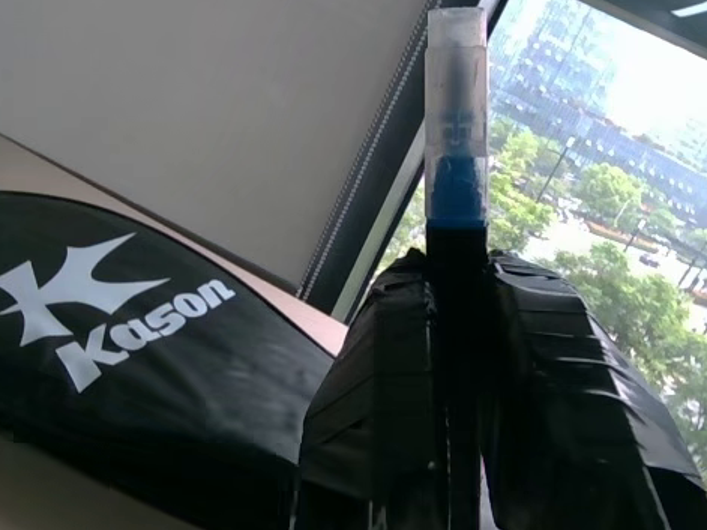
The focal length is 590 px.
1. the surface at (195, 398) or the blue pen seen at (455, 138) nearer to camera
blue pen seen at (455, 138)
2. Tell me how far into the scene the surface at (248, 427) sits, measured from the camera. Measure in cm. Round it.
28
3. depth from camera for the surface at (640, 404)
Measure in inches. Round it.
2
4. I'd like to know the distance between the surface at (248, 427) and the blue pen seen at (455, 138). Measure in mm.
224
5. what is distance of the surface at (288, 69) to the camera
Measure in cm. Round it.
66
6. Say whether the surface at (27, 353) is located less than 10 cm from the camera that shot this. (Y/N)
N
